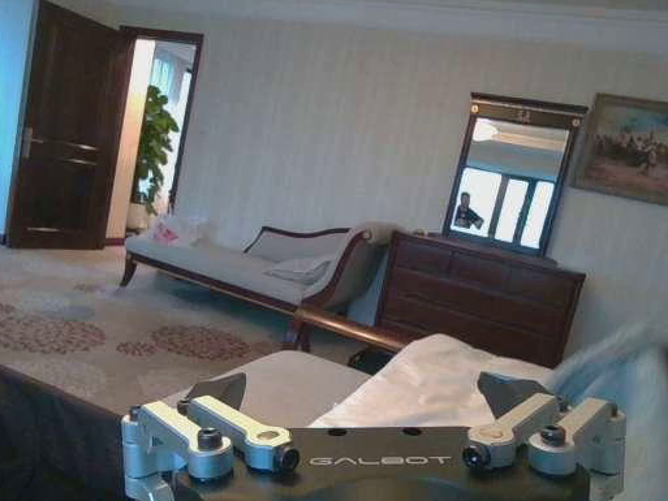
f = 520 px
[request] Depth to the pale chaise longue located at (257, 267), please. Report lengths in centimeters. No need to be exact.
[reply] 471
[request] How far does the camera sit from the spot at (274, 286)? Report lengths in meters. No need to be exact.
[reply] 4.41
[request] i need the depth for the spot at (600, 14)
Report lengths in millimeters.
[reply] 4328
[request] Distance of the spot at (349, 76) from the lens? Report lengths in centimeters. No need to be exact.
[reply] 505
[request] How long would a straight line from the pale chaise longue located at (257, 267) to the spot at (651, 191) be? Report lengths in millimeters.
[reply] 3448
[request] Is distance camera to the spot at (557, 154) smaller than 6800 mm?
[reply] Yes.
